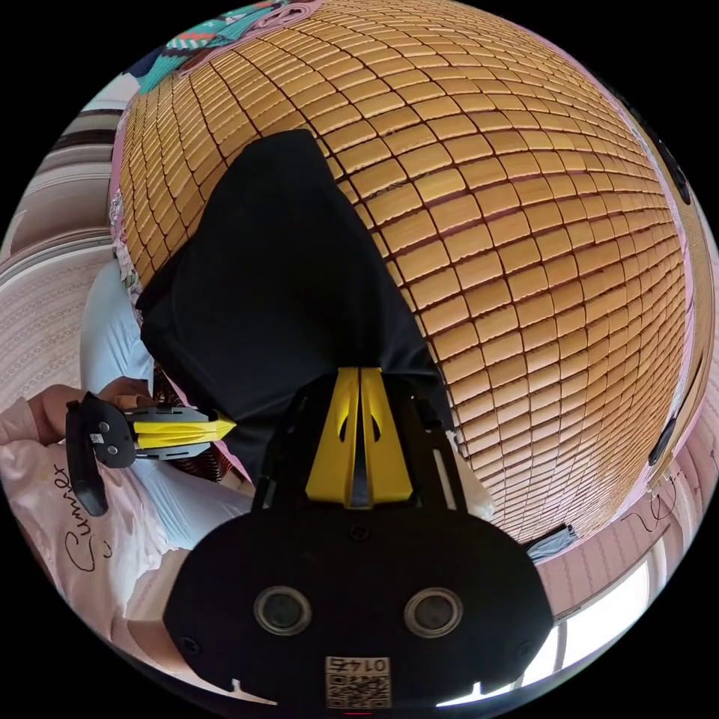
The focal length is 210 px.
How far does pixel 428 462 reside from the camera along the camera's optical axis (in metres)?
0.066

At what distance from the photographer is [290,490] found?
0.057 meters

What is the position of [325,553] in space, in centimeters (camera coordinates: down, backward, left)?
(4.5, -3.8, 0.8)

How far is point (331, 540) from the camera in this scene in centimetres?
4.1

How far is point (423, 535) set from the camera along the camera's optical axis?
42 millimetres

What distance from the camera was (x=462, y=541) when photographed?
3.9 cm

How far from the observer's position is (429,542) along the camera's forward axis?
40 mm

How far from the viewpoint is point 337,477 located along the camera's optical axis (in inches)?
2.46

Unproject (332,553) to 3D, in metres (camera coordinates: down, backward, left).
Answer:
(0.045, -0.038, 0.007)

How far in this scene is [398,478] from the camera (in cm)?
6.2

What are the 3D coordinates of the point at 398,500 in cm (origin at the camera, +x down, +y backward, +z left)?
(4.2, -5.7, -1.2)

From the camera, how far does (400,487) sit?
5.9 cm

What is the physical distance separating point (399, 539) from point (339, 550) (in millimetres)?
15
